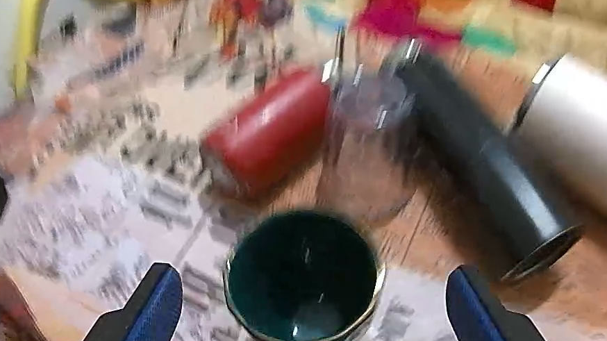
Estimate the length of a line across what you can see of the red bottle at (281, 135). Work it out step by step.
Physical size ≈ 6.5 cm
Endpoints: (252, 98), (305, 164)
Size in the image = √((305 − 252)² + (164 − 98)²) = 85 px
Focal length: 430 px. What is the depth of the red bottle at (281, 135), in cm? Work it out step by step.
Distance from the camera = focal length × physical size ÷ size in the image = 430 × 6.5 ÷ 85 = 32.9 cm
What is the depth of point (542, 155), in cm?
29.1
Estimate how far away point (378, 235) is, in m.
0.302
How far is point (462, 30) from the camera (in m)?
0.624
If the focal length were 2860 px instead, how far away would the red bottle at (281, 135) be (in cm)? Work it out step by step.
Distance from the camera = focal length × physical size ÷ size in the image = 2860 × 6.5 ÷ 85 = 218.7 cm
